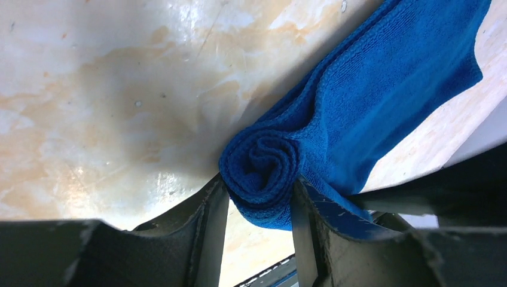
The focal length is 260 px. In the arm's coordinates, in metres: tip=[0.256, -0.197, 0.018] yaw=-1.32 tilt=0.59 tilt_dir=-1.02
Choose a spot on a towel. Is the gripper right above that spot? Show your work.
Towel: pixel (402, 66)
Going straight down, the gripper lands at: (257, 176)
Gap right in the image ≈ 0.113 m
Gap up in the image ≈ 0.041 m
Image right, in the arm's axes = (cos(yaw), sin(yaw)) = (cos(-1.32), sin(-1.32)) = (0.248, -0.969)
Image up, in the arm's axes = (-sin(yaw), cos(yaw)) = (0.969, 0.248)
Move = gap right * image right + gap up * image up = 0.113 * (0.248, -0.969) + 0.041 * (0.969, 0.248) = (0.068, -0.099) m
Target = tip + move = (0.256, -0.197) + (0.068, -0.099) = (0.324, -0.296) m
Length of the move = sqrt(0.068^2 + (-0.099)^2) = 0.120 m
Lined up (within 0.02 m)? 0.120 >= 0.02, so no
